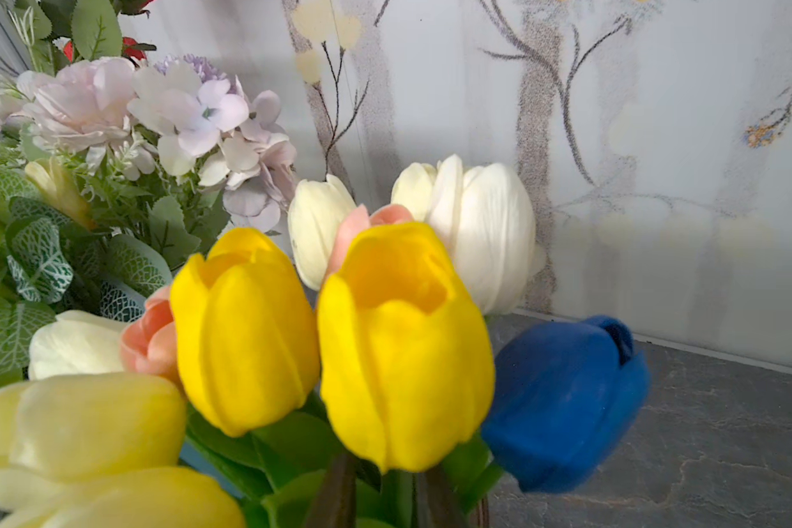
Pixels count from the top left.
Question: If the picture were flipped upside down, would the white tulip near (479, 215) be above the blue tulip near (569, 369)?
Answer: no

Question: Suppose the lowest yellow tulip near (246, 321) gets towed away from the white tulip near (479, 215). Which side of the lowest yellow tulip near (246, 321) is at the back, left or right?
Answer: right

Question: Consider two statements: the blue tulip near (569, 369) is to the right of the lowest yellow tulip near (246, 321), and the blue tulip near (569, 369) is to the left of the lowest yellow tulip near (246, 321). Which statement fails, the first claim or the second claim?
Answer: the second claim

